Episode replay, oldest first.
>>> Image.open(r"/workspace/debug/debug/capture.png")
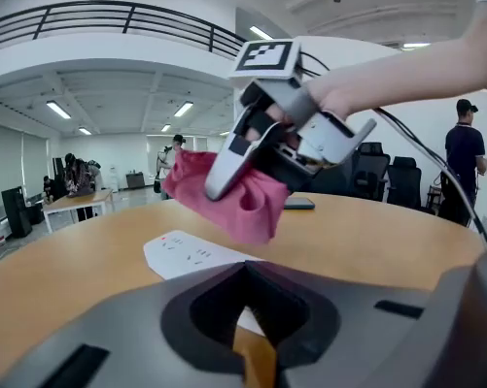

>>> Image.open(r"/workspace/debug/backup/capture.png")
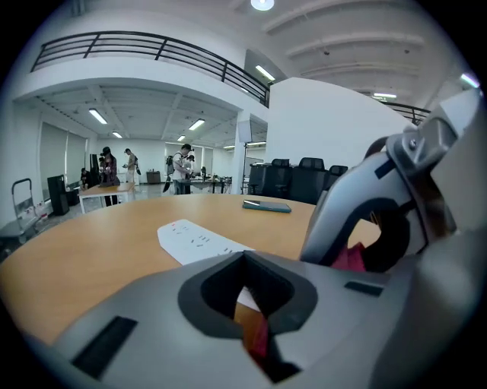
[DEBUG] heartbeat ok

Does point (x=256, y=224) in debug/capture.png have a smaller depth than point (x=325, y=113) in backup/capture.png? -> yes
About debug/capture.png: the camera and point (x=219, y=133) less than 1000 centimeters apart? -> yes
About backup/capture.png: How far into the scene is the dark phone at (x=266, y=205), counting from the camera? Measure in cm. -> 40.7 centimeters
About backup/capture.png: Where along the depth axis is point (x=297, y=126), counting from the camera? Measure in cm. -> 265.3 centimeters
